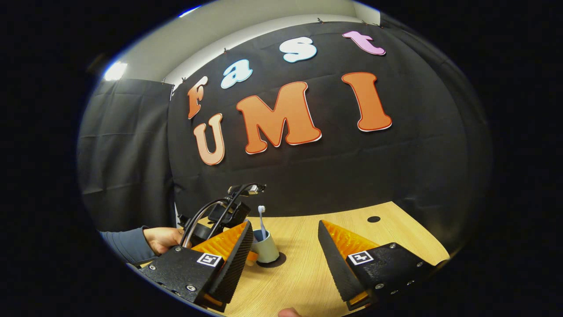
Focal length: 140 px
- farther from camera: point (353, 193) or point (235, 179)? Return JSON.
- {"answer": "point (235, 179)"}
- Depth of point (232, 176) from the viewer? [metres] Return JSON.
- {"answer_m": 0.719}
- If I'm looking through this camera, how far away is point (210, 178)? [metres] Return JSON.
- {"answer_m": 0.786}
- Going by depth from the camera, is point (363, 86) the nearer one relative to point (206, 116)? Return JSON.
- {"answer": true}
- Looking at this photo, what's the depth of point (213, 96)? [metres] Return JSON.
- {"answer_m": 0.733}
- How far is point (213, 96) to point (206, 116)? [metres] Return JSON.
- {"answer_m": 0.152}
